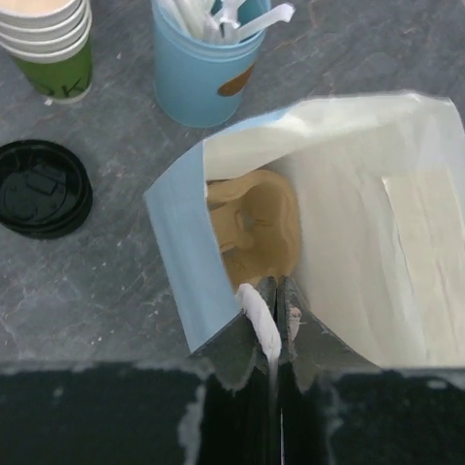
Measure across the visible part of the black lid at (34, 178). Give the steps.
Physical size ~ 9.2 cm
Endpoints: (34, 139), (34, 237)
Size in pixels = 237 - 139 = 98 px
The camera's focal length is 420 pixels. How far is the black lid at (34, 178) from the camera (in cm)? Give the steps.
Depth = focal length * physical size / size in pixels = 420 * 9.2 / 98 = 39.4 cm
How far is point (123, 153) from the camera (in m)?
0.476
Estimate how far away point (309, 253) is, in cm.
25.7
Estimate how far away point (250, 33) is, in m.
0.371
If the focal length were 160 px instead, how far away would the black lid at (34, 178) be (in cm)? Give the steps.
Depth = focal length * physical size / size in pixels = 160 * 9.2 / 98 = 15.0 cm
